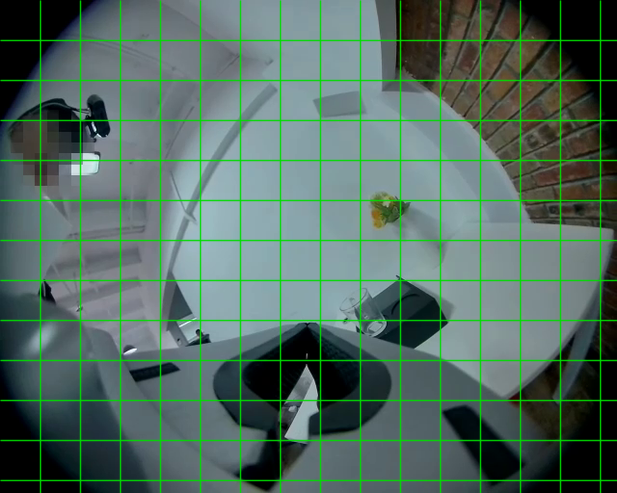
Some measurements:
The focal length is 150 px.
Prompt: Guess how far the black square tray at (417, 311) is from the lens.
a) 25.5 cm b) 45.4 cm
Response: a)

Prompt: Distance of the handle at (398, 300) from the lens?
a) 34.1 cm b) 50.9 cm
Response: a)

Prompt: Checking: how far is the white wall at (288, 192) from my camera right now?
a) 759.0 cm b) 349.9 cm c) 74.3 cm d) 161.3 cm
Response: c)

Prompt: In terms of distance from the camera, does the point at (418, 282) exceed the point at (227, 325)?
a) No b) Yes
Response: a)

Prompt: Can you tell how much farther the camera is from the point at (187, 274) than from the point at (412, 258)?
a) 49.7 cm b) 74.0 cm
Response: b)

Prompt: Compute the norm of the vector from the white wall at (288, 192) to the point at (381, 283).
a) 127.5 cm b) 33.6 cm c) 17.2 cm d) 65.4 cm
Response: d)

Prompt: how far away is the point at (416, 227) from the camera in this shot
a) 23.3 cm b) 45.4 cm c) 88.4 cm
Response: b)

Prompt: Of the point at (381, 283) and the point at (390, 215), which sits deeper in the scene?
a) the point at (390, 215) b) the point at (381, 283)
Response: b)

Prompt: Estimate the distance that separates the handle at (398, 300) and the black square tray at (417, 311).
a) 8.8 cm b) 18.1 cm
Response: a)

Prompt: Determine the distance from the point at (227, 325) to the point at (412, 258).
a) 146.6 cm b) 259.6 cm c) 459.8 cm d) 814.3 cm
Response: a)

